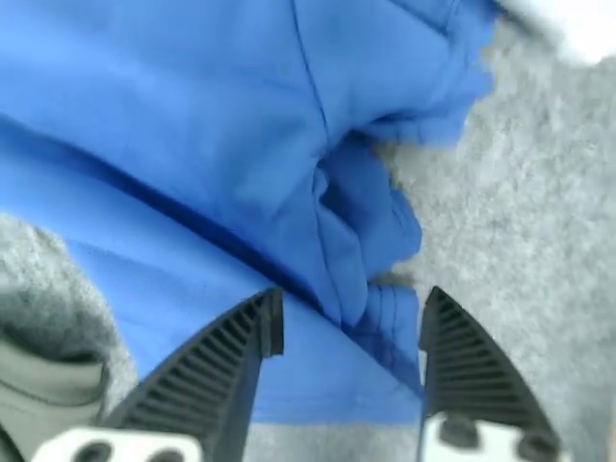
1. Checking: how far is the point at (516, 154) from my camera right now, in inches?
about 7.6 inches
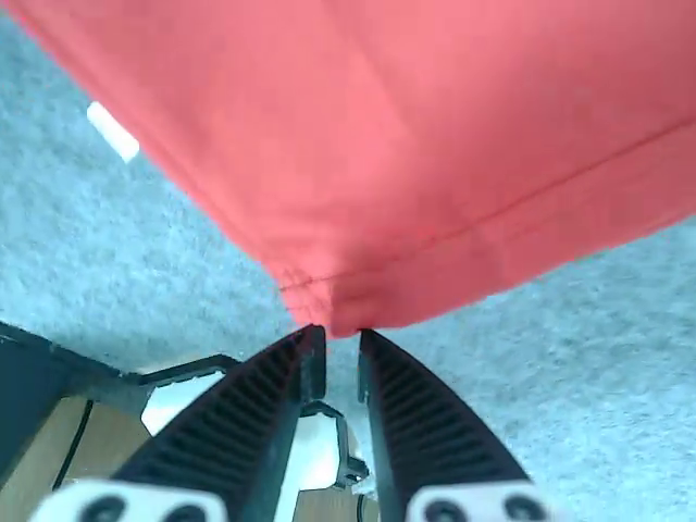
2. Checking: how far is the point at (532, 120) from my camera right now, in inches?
about 4.8 inches
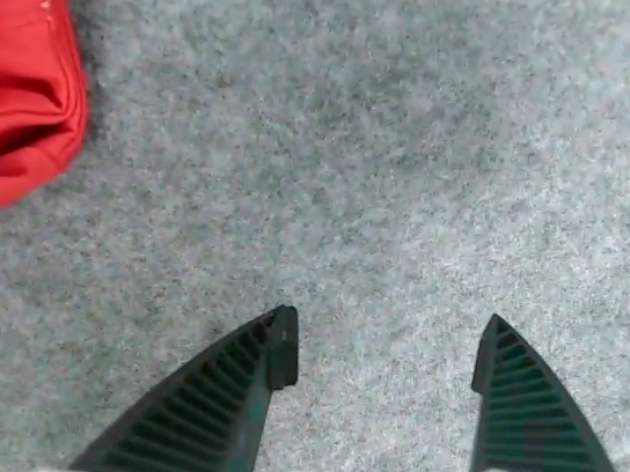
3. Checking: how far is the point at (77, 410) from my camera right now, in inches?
about 6.7 inches
